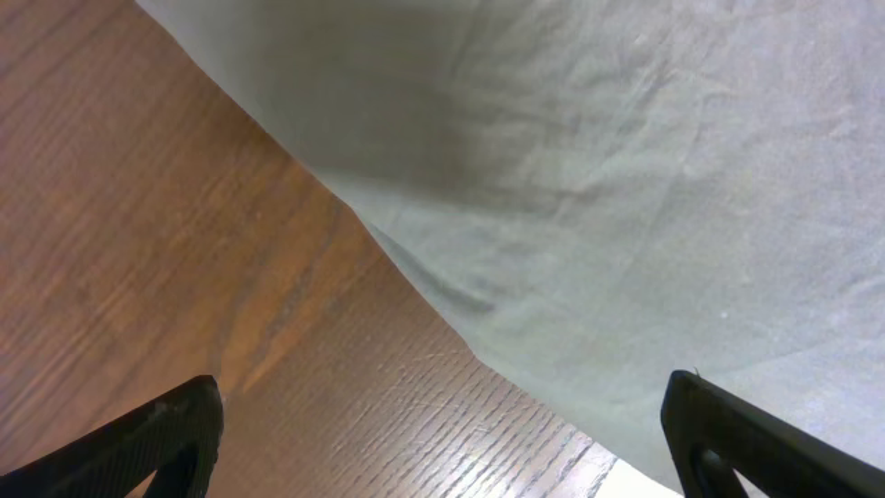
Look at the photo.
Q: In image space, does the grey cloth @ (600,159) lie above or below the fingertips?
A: above
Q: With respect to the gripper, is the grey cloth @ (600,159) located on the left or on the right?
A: right
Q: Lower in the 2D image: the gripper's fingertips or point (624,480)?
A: point (624,480)
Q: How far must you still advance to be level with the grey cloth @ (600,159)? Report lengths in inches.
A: 4.4
